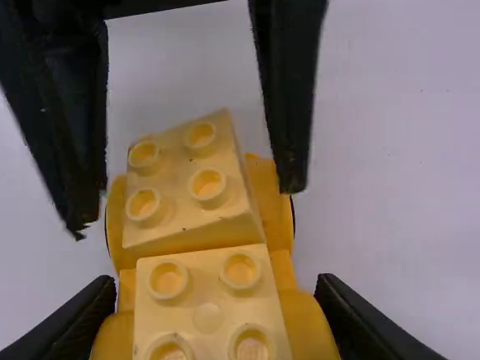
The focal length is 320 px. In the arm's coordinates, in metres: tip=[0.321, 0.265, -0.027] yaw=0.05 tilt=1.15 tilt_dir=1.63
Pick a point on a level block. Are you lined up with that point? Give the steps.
Level block: pixel (210, 304)
Where the gripper would land, going straight down: (220, 293)
Offset right in the picture ≈ -0.003 m
Offset up in the picture ≈ -0.012 m
Picture right, in the arm's axes = (cos(yaw), sin(yaw)) = (cos(0.05), sin(0.05)) = (0.999, 0.050)
Picture up, in the arm's axes = (-sin(yaw), cos(yaw)) = (-0.050, 0.999)
Move = offset right × picture right + offset up × picture up = -0.003 × (0.999, 0.050) + (-0.012) × (-0.050, 0.999) = (-0.002, -0.012) m
New position = tip + move = (0.321, 0.265) + (-0.002, -0.012) = (0.319, 0.253) m
Length of the move = √((-0.002)² + (-0.012)²) = 0.012 m
Lined up (within 0.02 m)? 0.012 < 0.02, so yes
